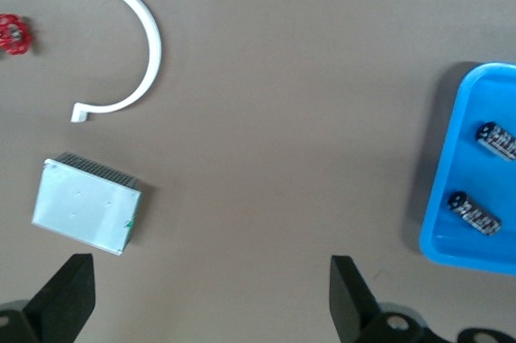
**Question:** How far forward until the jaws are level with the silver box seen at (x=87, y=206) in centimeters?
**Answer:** approx. 35.6 centimetres

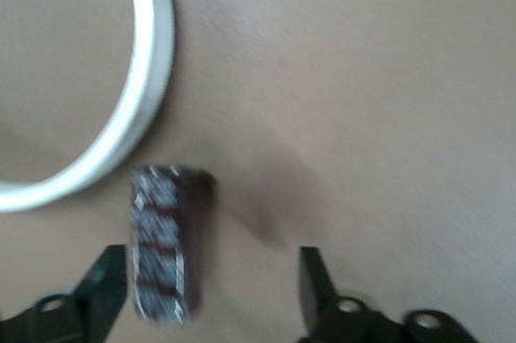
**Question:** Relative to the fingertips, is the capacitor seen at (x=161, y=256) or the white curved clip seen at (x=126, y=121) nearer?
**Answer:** the capacitor

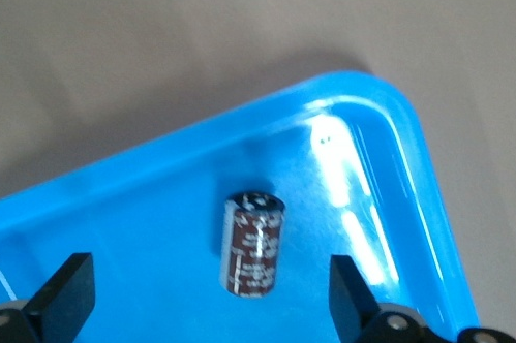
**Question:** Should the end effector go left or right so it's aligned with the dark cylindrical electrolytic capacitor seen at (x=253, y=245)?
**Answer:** right

